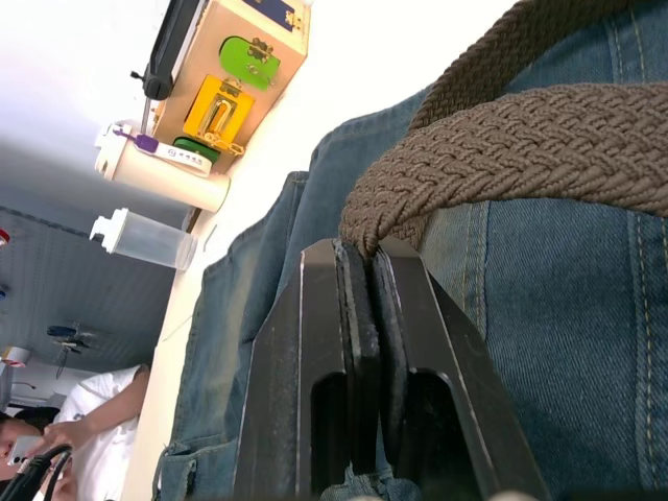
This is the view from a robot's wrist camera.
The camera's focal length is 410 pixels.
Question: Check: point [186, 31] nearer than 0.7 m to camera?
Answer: Yes

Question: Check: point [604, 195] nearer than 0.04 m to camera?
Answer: No

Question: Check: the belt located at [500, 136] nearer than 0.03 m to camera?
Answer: No

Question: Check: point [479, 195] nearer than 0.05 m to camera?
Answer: No

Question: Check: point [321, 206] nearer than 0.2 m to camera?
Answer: No

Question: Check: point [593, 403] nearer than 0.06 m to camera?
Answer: No

